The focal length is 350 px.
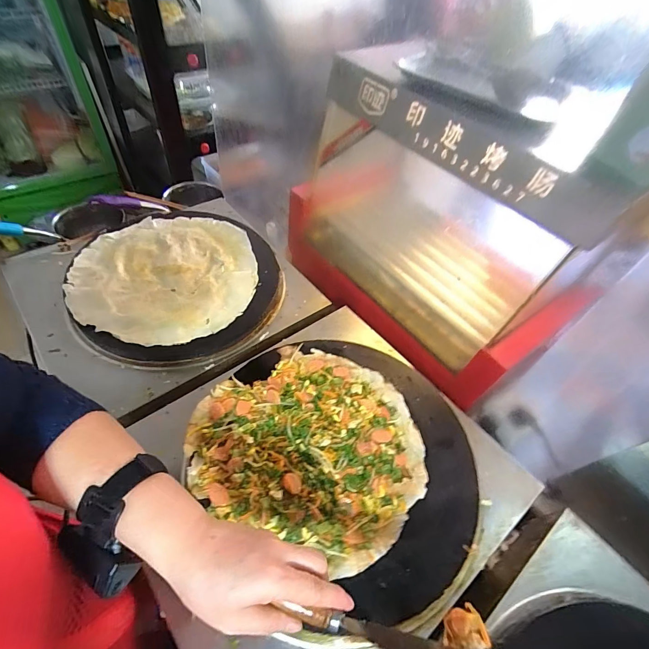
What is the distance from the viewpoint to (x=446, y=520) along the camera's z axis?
44.2 cm

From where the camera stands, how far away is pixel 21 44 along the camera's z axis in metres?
1.299

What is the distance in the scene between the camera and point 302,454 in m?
0.462

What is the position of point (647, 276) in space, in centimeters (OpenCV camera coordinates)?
(87.6, -12.6, 100.7)

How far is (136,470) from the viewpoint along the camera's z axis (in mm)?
276

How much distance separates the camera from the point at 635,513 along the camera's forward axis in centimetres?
49.6

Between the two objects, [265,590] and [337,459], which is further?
[337,459]

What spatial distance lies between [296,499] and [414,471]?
0.549ft

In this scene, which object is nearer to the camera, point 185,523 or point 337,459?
point 185,523

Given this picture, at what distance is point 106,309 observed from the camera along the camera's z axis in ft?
1.917

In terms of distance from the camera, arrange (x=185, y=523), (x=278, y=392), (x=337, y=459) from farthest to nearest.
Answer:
(x=278, y=392)
(x=337, y=459)
(x=185, y=523)

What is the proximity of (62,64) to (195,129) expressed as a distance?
2.021 ft

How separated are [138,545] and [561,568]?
506 millimetres

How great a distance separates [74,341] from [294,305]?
0.393 metres

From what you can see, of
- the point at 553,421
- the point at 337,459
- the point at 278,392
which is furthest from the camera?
the point at 553,421

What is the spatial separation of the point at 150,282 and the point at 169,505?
464mm

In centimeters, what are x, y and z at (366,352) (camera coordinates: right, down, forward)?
(6.9, 5.0, 58.9)

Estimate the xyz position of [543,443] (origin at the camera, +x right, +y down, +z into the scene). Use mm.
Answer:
(412, 228, 665)

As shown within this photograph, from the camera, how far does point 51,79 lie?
1.403 m

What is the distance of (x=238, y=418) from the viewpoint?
48.1cm

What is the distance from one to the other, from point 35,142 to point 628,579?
2325 mm

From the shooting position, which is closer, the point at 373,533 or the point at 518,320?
the point at 373,533

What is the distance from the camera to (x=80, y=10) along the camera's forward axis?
1294 mm
